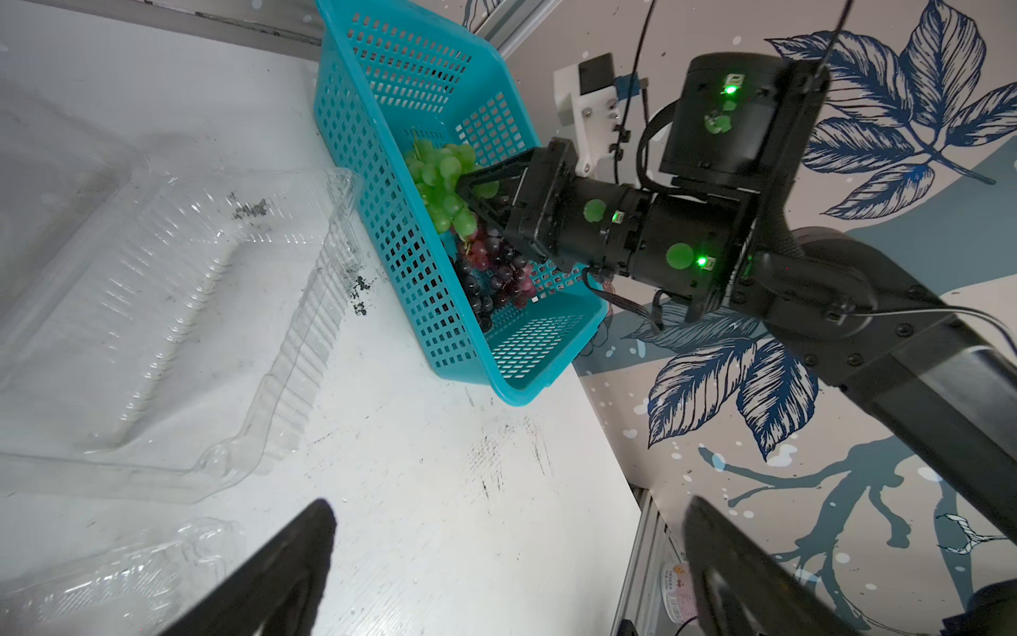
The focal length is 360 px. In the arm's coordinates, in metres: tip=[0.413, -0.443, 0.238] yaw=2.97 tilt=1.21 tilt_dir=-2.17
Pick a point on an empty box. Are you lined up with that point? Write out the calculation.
Empty box: pixel (165, 329)
Spot straight below the gripper: (245, 531)
Gap right in the image ≈ -0.078 m
Gap up in the image ≈ 0.099 m
Image right, in the arm's axes = (cos(yaw), sin(yaw)) = (cos(2.97), sin(2.97)) = (-0.985, 0.171)
Image up, in the arm's axes = (-sin(yaw), cos(yaw)) = (-0.171, -0.985)
Move = gap right × image right + gap up × image up = -0.078 × (-0.985, 0.171) + 0.099 × (-0.171, -0.985) = (0.060, -0.111) m
New position = tip + move = (0.413, -0.443) + (0.060, -0.111) = (0.473, -0.554) m
Distance to move = √(0.060² + (-0.111)²) = 0.126 m
Lined up (within 0.02 m)? 0.126 ≥ 0.02, so no
